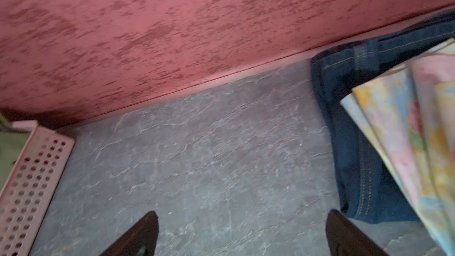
Input: If the image were spun half a turn in its own plane, would the stitched denim skirt at (352, 143) lie to the left or right of the pleated floral skirt at (438, 145)?
Output: right
Input: Gripper's leading side when heading for the pleated floral skirt at (438, 145), camera view: right or left?
Output: right
Input: To push the stitched denim skirt at (352, 143) off the nearer of the photo's left and right edges, which side of it do I poke, right or left?
Output: left
